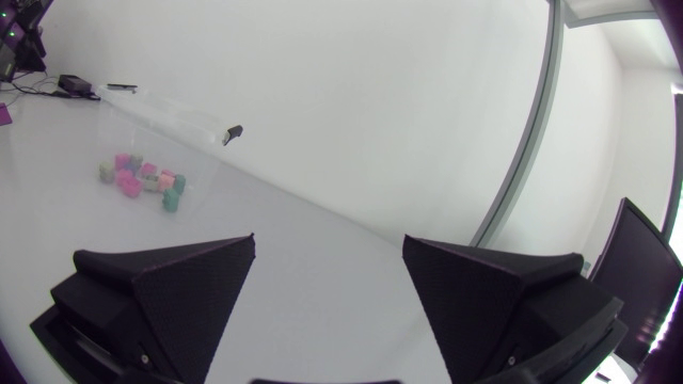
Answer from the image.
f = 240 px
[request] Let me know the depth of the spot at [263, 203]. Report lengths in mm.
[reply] Depth: 617 mm.
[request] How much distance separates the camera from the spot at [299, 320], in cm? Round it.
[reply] 30 cm, roughly.
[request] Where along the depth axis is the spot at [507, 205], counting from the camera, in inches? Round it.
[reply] The spot at [507, 205] sits about 22 in away.
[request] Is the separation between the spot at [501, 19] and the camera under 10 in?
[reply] no
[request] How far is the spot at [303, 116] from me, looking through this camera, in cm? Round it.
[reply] About 74 cm from the camera.
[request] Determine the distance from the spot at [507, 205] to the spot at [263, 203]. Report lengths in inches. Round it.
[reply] 27 in or so.
